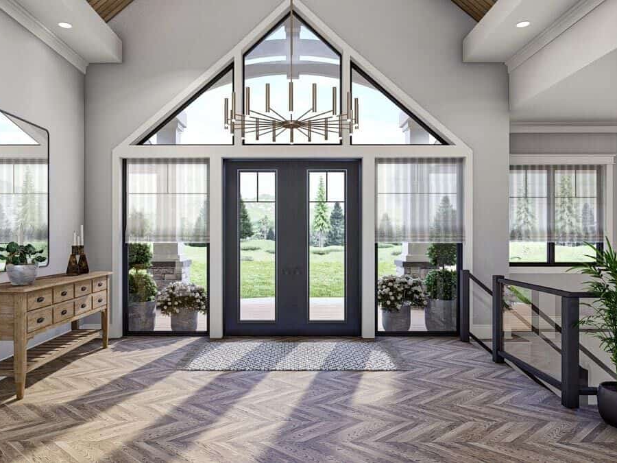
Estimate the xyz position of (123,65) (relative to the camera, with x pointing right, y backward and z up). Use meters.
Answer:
(-2.27, -6.12, 2.03)

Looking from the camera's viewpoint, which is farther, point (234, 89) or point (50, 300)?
point (234, 89)

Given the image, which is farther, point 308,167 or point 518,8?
point 308,167

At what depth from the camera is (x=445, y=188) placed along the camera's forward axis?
6.28 metres

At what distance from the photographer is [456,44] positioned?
6.26m

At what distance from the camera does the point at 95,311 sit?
205 inches

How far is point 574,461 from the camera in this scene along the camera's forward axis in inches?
117

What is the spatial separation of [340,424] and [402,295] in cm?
305

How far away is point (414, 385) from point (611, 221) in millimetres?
4554

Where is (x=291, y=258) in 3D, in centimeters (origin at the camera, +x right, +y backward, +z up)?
(-22, -638, -34)

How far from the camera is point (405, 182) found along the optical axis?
6250 millimetres

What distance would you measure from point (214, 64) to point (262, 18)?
2.69ft

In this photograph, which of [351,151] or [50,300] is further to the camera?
[351,151]

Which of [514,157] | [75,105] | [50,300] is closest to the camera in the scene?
[50,300]

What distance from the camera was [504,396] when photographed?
416cm

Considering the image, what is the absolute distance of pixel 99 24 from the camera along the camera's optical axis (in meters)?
5.46

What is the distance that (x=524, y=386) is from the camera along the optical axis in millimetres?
4403

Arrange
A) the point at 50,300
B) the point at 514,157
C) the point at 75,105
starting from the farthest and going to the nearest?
the point at 514,157 → the point at 75,105 → the point at 50,300

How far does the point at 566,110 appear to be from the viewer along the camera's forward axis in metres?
6.44

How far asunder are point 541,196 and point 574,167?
64 centimetres

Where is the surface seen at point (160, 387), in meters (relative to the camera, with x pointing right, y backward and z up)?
(-1.26, -4.27, -1.33)

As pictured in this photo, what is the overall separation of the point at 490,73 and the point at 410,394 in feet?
13.5

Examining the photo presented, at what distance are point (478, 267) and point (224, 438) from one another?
4.09 meters
